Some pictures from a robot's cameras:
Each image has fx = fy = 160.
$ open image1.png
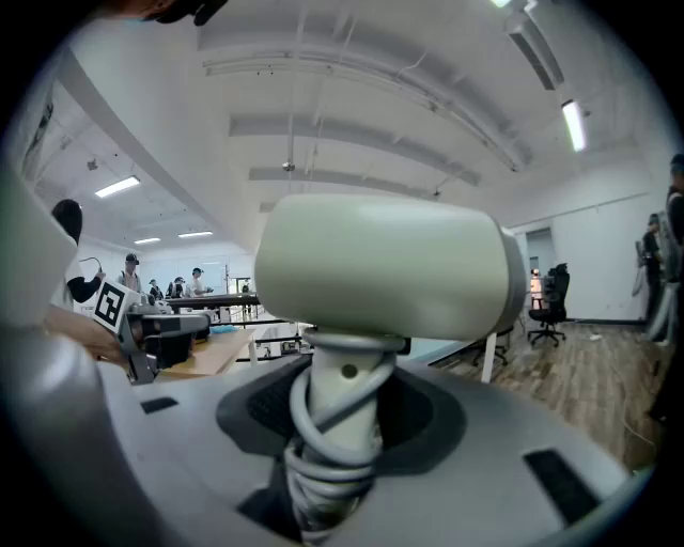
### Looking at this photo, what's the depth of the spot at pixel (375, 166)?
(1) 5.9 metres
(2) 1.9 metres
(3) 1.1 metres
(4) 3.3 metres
4

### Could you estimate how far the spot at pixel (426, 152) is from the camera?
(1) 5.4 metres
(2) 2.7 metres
2

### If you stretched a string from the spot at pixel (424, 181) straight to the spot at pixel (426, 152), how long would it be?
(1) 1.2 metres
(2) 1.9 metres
1

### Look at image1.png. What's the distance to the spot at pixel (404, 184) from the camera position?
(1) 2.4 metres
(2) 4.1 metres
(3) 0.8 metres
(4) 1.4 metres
2

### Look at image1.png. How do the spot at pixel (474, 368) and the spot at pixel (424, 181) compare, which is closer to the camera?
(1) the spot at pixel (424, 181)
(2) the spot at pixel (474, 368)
2

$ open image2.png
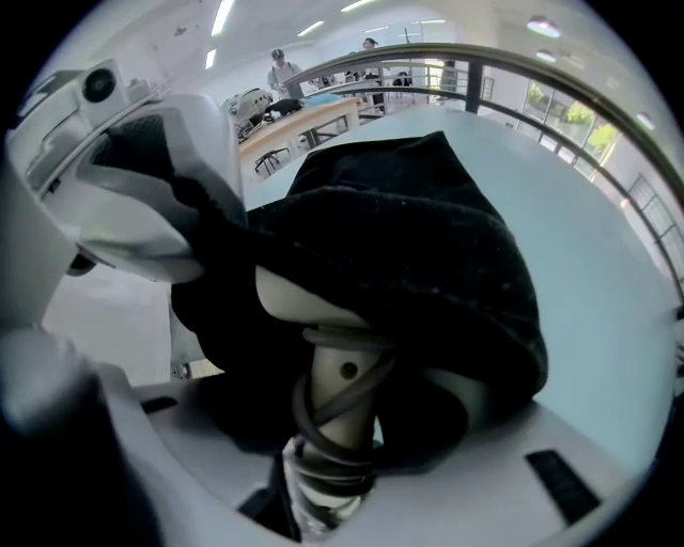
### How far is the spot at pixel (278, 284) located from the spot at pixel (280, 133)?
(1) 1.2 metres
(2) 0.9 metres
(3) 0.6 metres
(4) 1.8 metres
2

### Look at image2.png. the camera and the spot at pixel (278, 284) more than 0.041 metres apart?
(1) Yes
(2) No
1

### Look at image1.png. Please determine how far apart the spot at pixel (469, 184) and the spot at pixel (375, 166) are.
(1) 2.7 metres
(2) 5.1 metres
1

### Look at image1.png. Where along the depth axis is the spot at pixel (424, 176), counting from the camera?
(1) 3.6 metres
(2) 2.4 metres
1

